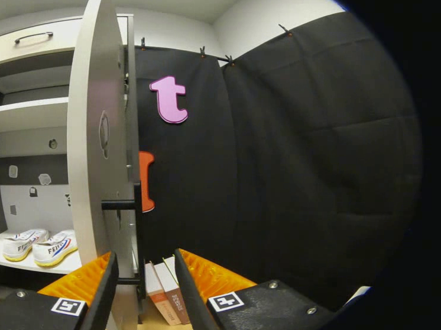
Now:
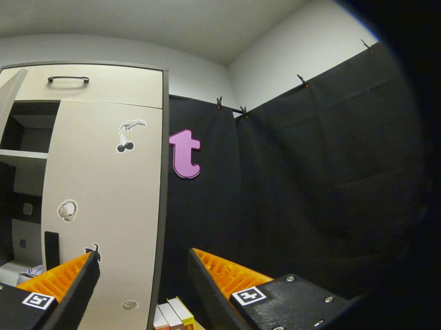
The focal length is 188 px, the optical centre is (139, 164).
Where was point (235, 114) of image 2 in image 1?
[221, 63]
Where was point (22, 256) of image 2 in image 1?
[14, 223]
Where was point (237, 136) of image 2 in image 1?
[225, 82]
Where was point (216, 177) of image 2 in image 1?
[206, 122]
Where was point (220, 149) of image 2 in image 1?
[208, 94]
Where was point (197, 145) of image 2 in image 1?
[182, 90]
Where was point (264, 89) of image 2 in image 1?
[248, 39]
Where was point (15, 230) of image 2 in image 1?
[4, 196]
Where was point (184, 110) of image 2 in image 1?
[166, 58]
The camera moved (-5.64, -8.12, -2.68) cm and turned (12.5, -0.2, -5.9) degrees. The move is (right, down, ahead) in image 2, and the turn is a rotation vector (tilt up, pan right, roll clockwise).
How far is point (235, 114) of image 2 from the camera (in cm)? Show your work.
Same point in image 1: (221, 63)
Lens distortion: too large to triangulate
Estimated depth ≈ 111.3 cm
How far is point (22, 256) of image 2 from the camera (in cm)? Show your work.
Same point in image 1: (14, 223)
Lens distortion: too large to triangulate
Estimated depth ≈ 56.8 cm
